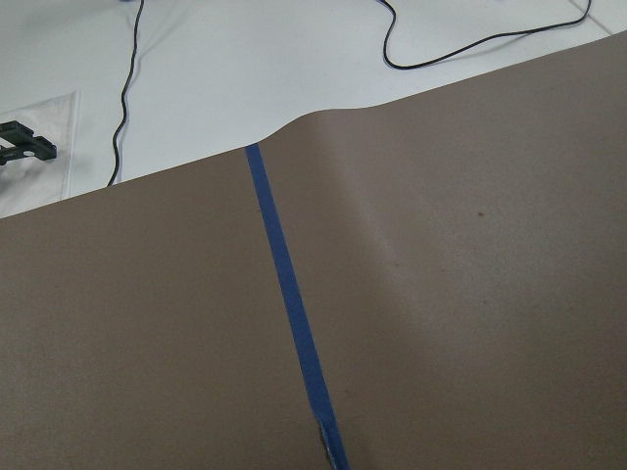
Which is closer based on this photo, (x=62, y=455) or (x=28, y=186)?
(x=62, y=455)

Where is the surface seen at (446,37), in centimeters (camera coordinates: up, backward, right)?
(24.1, -54.8, 15.9)

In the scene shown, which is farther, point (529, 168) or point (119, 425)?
point (529, 168)

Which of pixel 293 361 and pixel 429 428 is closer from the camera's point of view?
pixel 429 428

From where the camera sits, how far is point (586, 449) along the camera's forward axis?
19.7 cm

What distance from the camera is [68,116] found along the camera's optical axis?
1.865 ft

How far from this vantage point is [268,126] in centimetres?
50.6

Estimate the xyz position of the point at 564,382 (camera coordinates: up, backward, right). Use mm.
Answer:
(-68, -213, 118)

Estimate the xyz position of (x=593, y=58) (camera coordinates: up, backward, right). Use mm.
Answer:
(132, -334, 206)

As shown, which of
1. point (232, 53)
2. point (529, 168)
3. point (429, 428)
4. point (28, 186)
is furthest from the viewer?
point (232, 53)

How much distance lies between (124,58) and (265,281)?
501mm

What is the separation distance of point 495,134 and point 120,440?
290 millimetres

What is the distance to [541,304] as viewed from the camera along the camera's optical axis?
23.6 cm

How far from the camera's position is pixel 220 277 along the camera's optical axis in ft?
0.907

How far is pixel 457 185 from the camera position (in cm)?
28.8

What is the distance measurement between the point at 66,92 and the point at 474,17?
0.532 meters

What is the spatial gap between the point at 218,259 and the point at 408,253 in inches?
4.56

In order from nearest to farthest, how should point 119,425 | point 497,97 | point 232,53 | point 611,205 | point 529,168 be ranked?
point 119,425 → point 611,205 → point 529,168 → point 497,97 → point 232,53

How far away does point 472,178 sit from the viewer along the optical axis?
0.949ft

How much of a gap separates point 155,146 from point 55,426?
1.128ft

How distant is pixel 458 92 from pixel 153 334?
268 millimetres

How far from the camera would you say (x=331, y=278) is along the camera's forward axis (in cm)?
26.4

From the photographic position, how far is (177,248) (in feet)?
0.966
